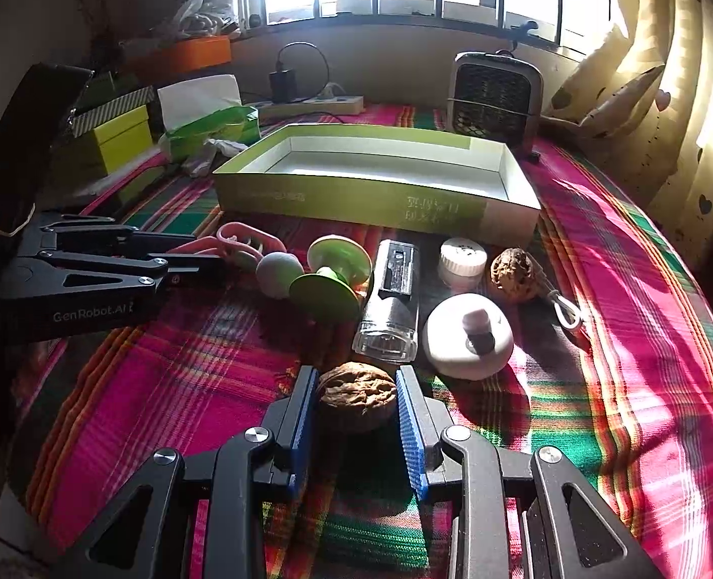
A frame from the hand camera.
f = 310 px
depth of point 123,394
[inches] The depth is 4.7 in.
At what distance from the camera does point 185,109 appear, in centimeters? 32.6 cm or so.
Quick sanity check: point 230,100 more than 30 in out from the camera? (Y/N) N.
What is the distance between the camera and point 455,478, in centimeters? Estimated at 6.4 cm.
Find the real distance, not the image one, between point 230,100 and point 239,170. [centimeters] Just about 21.8 cm.
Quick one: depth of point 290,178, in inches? 7.9 in from the camera.
